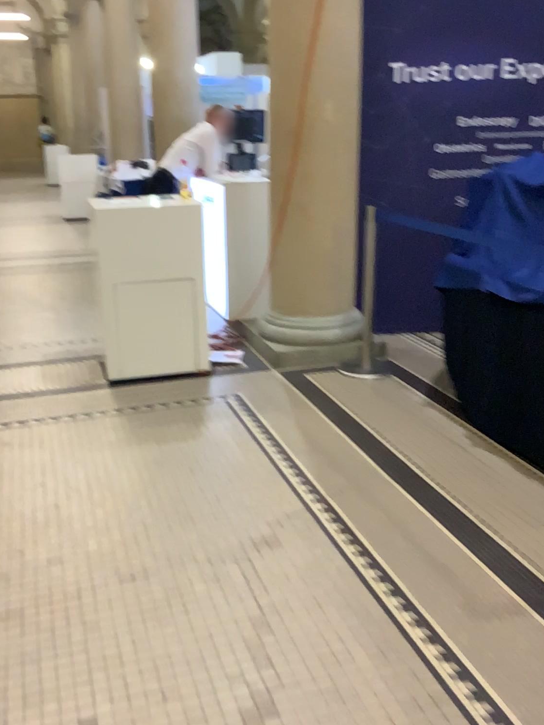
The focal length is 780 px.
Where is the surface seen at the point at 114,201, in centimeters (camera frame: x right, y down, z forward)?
(-89, -91, 435)

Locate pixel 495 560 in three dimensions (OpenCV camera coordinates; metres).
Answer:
(0.75, 0.66, 2.65)

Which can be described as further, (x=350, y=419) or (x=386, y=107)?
(x=386, y=107)

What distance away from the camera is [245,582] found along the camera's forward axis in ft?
8.21

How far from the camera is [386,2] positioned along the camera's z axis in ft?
15.4

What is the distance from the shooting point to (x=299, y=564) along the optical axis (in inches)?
103

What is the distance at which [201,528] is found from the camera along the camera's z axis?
2826 millimetres

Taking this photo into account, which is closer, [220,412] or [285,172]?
[220,412]

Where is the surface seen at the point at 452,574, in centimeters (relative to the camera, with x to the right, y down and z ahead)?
(57, 68, 252)

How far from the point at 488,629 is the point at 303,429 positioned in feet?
5.22

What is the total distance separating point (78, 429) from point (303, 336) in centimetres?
154

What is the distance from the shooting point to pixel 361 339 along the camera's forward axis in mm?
4689

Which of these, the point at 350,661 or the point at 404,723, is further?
the point at 350,661

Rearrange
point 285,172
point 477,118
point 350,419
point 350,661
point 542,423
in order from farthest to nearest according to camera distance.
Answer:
point 477,118, point 285,172, point 350,419, point 542,423, point 350,661

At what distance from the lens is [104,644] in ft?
7.26

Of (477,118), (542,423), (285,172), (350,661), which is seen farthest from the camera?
(477,118)

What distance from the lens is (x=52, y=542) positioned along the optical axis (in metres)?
2.73

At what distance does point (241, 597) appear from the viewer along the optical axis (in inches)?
95.6

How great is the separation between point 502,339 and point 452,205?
5.33 ft

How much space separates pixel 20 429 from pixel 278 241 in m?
1.90

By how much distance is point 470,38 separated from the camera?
474cm

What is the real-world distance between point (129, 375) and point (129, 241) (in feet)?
2.49

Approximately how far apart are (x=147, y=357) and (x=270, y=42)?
1.93m
